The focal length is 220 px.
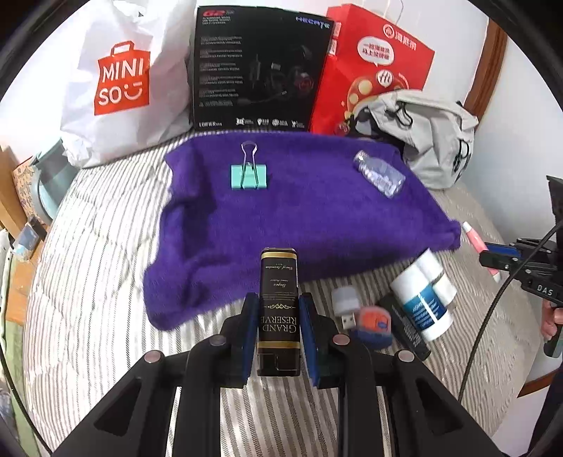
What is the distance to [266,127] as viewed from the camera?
350 millimetres

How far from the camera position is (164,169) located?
10.35 inches

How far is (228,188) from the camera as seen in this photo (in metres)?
0.243

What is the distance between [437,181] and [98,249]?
0.542 meters

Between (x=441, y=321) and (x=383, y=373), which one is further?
(x=441, y=321)

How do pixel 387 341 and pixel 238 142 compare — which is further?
pixel 238 142

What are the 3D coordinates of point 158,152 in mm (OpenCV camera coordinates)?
(-192, -146, 286)

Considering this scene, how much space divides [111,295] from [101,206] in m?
0.135

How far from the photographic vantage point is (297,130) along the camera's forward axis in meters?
0.367

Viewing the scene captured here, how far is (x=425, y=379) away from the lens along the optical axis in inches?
1.89

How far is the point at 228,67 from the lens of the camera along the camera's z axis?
0.243 m

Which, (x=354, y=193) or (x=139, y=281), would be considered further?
(x=354, y=193)

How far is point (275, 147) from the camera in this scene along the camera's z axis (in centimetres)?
28.5

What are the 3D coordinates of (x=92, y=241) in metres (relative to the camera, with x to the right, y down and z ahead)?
(-0.216, -0.003, 0.182)

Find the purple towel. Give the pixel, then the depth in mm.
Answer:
(310, 218), 234 mm

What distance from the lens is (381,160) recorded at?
0.277 meters

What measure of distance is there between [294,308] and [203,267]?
2.81 inches

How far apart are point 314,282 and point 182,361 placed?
0.146 m
